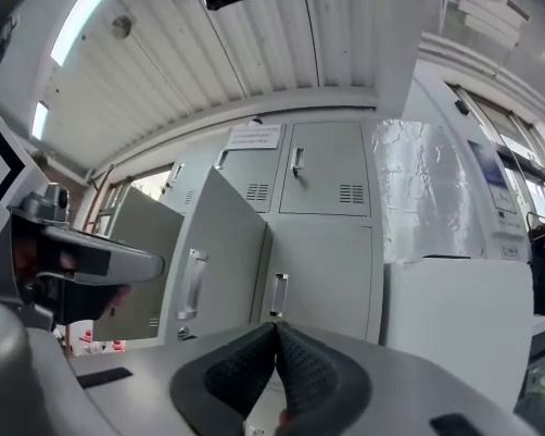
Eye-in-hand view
Operator: Point to a door.
Robot: (x=210, y=260)
Operator: Which of the point at (x=173, y=326) or the point at (x=144, y=163) is the shorter distance from the camera?
Robot: The point at (x=173, y=326).
Operator: Which one is deeper in the image, the point at (x=370, y=310) or the point at (x=401, y=133)?
Robot: The point at (x=401, y=133).
